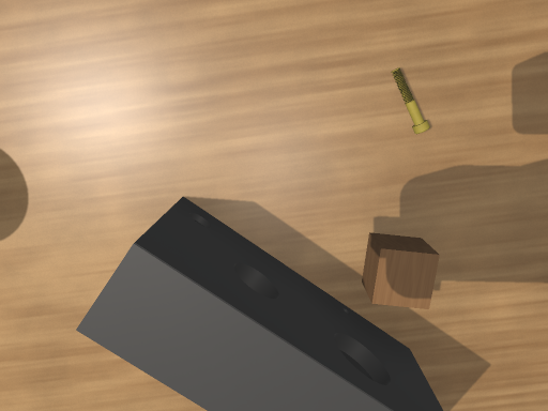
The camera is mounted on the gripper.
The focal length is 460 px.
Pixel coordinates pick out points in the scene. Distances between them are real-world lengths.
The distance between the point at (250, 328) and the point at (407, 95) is 15.9 centimetres.
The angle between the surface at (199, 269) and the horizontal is 90 deg.
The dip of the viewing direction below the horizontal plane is 78 deg.
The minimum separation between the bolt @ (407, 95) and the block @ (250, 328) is 11.1 centimetres.
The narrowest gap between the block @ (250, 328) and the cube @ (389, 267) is 1.9 centimetres.
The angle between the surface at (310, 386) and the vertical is 90 deg.
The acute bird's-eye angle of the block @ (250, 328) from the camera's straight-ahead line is 57 deg.
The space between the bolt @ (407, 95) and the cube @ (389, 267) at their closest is 6.4 centimetres.
